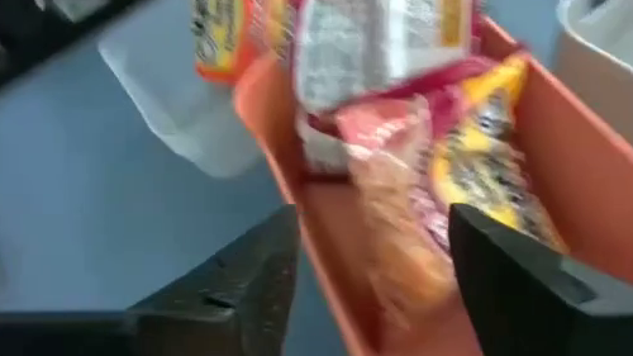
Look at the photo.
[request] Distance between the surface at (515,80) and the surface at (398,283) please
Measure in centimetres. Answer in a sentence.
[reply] In the real scene, the surface at (515,80) and the surface at (398,283) are separated by 11.0 centimetres, point to point.
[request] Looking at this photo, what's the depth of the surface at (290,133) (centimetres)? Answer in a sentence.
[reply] The surface at (290,133) appears at a camera distance of 25.1 centimetres.
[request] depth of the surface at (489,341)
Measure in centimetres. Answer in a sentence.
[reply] Measured from the camera, the surface at (489,341) is 8.4 centimetres away.
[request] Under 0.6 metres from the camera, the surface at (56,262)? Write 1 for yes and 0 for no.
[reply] 1
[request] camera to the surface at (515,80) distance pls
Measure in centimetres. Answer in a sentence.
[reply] From the viewpoint of this photo, the surface at (515,80) is 18.9 centimetres away.
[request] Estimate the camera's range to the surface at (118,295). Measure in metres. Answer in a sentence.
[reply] Measured from the camera, the surface at (118,295) is 0.266 metres away.
